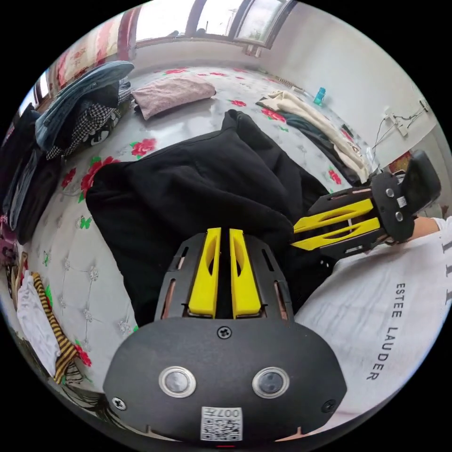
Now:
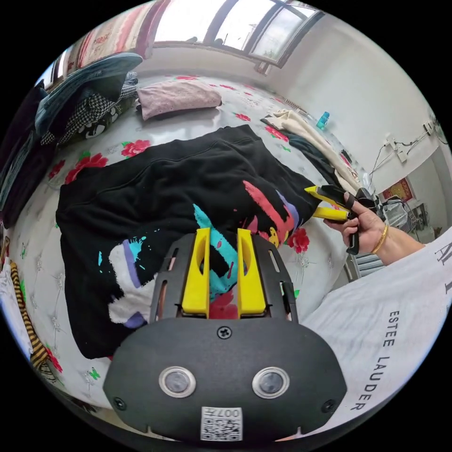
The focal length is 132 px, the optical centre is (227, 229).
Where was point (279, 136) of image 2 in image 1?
[276, 117]
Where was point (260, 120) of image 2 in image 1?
[255, 104]
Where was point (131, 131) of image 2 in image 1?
[135, 132]
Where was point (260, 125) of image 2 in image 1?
[256, 109]
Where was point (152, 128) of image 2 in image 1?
[155, 126]
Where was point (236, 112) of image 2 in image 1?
[231, 99]
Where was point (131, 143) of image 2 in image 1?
[138, 143]
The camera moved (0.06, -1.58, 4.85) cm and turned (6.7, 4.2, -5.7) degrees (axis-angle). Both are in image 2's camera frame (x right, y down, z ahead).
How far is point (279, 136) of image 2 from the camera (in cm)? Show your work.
Match in image 1: (276, 117)
Lens distortion: too large to triangulate
Estimated depth ≈ 54.8 cm
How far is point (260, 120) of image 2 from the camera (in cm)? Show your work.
Match in image 1: (255, 104)
Lens distortion: too large to triangulate
Estimated depth ≈ 56.9 cm
